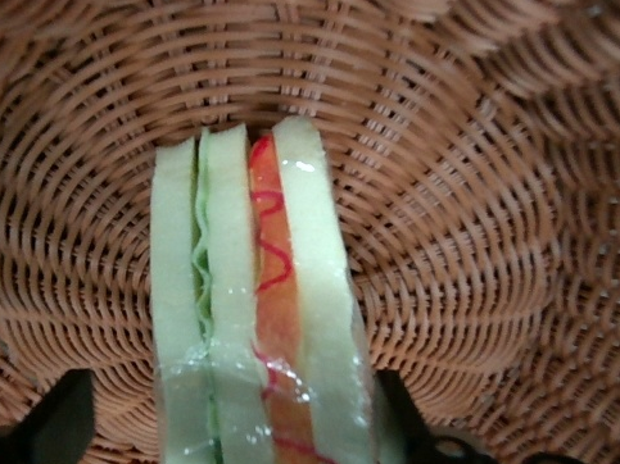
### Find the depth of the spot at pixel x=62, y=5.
12.1 centimetres

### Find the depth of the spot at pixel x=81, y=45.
13.5 centimetres

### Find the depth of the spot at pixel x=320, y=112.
14.7 centimetres

